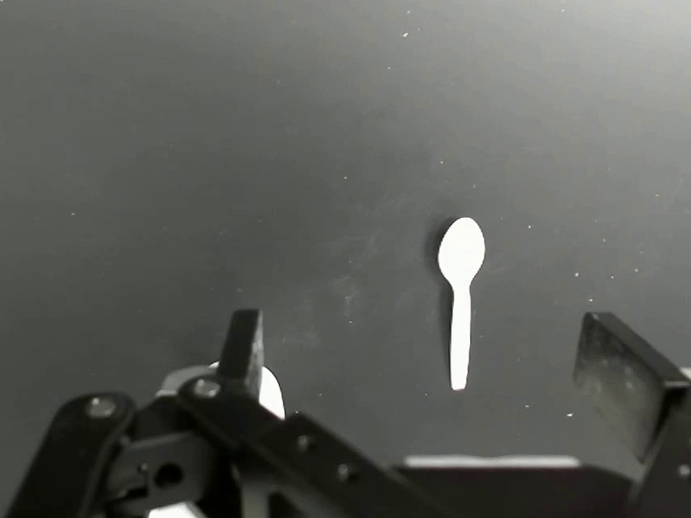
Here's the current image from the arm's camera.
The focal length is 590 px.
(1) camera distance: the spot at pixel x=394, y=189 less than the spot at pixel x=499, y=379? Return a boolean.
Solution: true
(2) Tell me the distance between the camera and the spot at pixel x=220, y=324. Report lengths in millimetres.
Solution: about 425 mm
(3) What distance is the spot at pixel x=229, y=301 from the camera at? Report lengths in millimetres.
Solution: about 420 mm
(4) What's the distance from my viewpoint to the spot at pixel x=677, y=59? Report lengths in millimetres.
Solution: about 402 mm
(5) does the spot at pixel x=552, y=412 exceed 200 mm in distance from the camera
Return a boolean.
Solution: true
